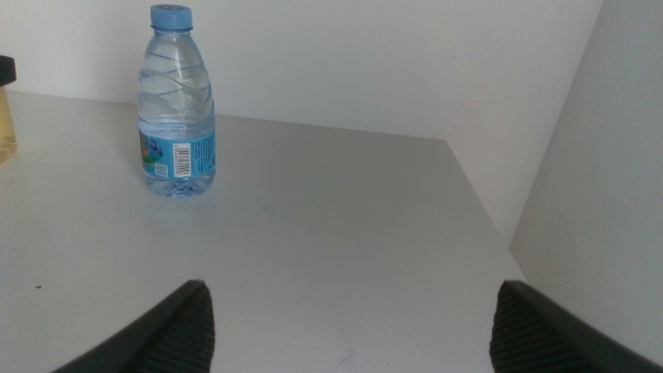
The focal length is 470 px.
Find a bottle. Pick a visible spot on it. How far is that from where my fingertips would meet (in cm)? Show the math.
Where the fingertips would meet: at (354, 315), depth: about 11.9 cm
Bottle: at (176, 103), depth: about 40.4 cm
Ahead = object depth - fingertip depth = 40.4 - 11.9 = 28.5 cm
Right of the fingertips: about -13.5 cm
Down from the fingertips: about -10.6 cm
Straight-line distance = sqrt(ahead^2 + right^2 + down^2) = sqrt(28.5^2 + (-13.5)^2 + (-10.6)^2) = 33.3 cm
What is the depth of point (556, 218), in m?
0.642
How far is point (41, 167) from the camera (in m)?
0.467
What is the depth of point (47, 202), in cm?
41.3
